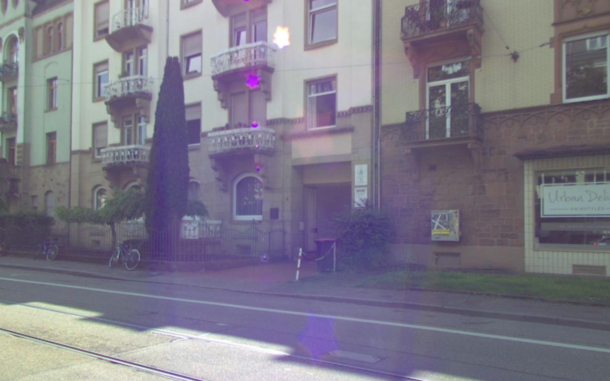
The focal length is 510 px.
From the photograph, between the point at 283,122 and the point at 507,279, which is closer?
the point at 507,279

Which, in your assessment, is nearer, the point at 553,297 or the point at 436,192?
the point at 553,297

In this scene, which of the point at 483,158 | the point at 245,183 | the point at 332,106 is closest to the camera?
the point at 483,158

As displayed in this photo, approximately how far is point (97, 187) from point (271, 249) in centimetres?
1337

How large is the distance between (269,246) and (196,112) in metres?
8.02

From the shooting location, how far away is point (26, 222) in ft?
87.7

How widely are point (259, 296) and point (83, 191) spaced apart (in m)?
21.2

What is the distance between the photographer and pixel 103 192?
95.4ft

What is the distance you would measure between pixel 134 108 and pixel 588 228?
69.2 ft

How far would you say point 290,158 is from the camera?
21011 millimetres

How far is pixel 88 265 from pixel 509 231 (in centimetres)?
1471

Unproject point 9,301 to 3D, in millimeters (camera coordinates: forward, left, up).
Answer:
(9596, 5919, -2158)

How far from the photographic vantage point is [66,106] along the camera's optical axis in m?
30.3

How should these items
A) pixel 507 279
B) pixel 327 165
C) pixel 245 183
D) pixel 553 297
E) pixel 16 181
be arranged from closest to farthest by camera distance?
pixel 553 297
pixel 507 279
pixel 327 165
pixel 245 183
pixel 16 181

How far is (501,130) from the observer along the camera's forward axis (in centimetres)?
1701

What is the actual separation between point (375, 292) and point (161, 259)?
841 cm

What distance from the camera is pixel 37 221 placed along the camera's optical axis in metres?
27.3

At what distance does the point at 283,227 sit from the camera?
20808mm

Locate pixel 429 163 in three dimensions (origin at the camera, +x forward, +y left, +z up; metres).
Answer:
(18.20, -4.27, 0.88)

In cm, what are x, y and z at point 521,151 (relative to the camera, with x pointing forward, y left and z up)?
(1665, -670, 118)

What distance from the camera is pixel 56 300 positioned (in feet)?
33.1

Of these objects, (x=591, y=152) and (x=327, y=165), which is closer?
(x=591, y=152)

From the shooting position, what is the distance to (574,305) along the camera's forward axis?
10514 mm
